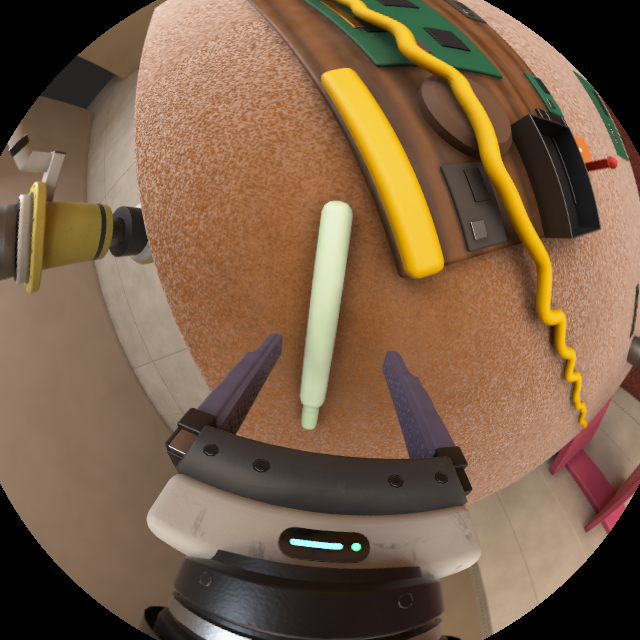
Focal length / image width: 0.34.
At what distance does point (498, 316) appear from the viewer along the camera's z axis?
0.613 feet

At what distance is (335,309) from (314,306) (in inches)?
0.69

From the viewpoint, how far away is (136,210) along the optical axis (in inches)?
11.63

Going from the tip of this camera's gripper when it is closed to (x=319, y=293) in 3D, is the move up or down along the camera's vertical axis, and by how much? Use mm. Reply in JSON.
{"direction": "up", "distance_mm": 47}

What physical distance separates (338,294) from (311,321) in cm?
3.2

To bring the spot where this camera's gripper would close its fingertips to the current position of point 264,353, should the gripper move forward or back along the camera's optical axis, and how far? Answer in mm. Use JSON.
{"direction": "back", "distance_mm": 34}

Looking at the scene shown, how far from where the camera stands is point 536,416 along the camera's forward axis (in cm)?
22.3

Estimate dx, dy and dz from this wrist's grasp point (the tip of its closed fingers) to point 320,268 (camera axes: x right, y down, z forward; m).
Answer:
(-0.010, -0.066, 0.002)

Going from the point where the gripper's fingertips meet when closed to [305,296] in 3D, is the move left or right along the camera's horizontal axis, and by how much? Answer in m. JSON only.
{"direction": "left", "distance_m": 0.024}

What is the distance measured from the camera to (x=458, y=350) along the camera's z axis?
0.20 m

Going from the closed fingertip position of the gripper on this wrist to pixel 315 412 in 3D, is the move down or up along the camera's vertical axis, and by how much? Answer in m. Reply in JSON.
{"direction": "down", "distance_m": 0.074}

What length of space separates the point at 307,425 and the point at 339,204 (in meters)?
0.22

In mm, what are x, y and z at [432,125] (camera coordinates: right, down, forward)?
(106, -183, 125)

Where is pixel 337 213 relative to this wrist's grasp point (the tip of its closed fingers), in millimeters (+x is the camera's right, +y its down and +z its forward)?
(3, -108, -13)

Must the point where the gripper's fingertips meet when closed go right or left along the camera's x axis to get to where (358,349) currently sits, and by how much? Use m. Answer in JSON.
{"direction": "right", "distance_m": 0.028}

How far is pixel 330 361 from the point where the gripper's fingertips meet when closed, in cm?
3.5

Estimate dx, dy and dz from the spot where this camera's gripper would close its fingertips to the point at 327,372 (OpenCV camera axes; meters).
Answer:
(-0.004, 0.024, 0.032)

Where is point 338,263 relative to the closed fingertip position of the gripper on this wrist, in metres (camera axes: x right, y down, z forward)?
(0.004, -0.070, 0.000)

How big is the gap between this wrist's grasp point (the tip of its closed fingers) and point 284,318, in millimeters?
68

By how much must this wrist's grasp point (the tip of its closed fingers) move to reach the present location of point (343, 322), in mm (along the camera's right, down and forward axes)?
(12, -23, 39)
